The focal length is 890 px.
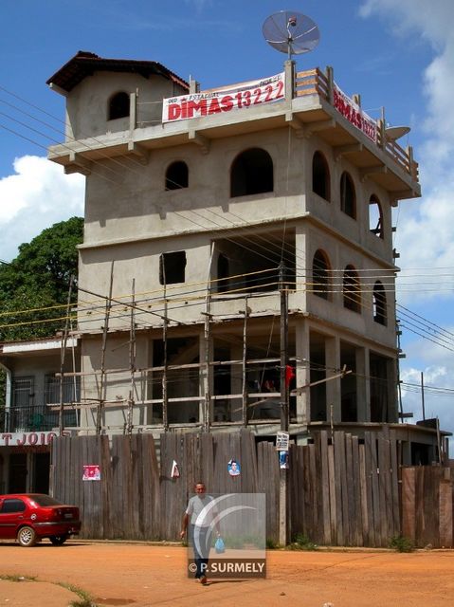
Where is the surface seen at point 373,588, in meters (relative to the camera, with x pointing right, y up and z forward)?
(2.31, -4.48, 13.93)

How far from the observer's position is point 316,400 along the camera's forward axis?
37.6 m

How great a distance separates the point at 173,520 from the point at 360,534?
5.24m

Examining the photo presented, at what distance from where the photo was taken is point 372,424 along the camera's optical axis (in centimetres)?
2920

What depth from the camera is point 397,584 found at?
47.2 feet

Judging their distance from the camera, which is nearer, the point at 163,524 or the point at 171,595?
the point at 171,595

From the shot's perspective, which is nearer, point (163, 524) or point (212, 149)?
point (163, 524)

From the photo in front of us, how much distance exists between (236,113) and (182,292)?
6704 mm

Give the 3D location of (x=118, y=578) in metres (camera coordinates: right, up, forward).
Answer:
(-1.86, -4.73, 15.27)

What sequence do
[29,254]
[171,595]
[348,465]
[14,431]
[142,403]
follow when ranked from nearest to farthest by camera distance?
[171,595] < [348,465] < [142,403] < [14,431] < [29,254]

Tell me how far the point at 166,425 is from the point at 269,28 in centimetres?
1474

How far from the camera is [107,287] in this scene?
112 ft

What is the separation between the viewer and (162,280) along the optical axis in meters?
33.3

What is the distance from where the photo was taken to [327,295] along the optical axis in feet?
110

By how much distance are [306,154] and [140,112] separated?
716cm

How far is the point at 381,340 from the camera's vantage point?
36.6 m

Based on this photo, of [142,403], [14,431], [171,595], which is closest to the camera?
[171,595]

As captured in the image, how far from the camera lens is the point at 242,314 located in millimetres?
30812

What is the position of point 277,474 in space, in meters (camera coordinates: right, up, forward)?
(1.31, -4.45, 23.03)

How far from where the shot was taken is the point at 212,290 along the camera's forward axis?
32031 mm

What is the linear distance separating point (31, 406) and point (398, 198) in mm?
18202

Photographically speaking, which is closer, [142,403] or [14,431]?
[142,403]

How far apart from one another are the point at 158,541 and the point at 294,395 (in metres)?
7.46
